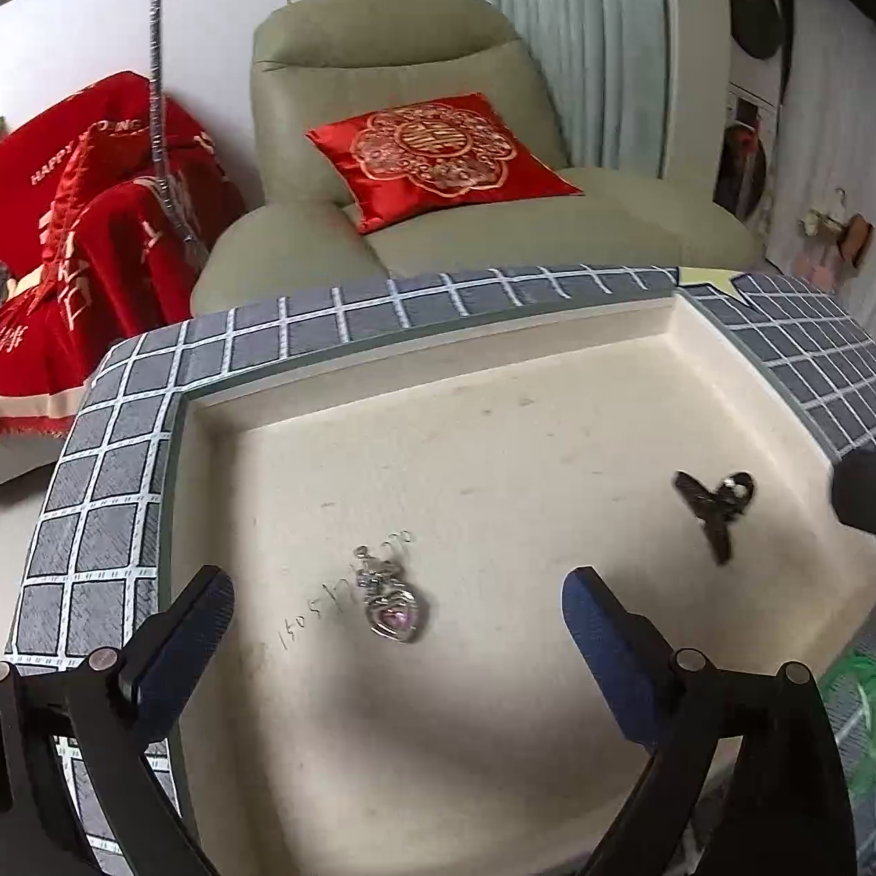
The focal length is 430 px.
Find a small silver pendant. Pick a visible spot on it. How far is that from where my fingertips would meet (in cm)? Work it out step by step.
Where the fingertips would meet: pixel (396, 562), depth: about 13.1 cm
Small silver pendant: pixel (390, 603), depth: about 14.1 cm
Forward = object depth - fingertip depth = 14.1 - 13.1 = 1.0 cm
Right of the fingertips: about -0.2 cm
Down from the fingertips: about 1.8 cm
Distance = sqrt(forward^2 + right^2 + down^2) = sqrt(1.0^2 + (-0.2)^2 + 1.8^2) = 2.1 cm
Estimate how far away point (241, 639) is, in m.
0.14
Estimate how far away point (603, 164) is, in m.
0.85
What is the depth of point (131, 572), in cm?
16.1
